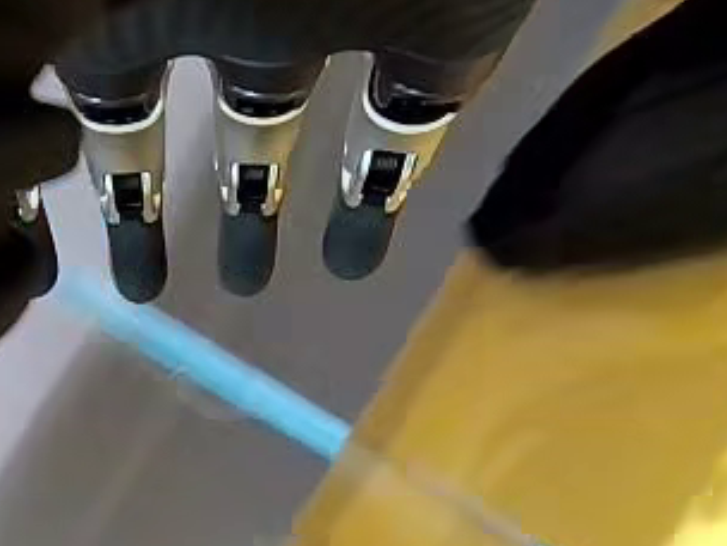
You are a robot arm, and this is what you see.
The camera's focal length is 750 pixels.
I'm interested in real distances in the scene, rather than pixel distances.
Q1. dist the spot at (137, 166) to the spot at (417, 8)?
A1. 92 mm

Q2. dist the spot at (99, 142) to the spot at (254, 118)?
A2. 33 mm

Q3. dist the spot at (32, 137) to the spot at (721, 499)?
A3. 226 mm

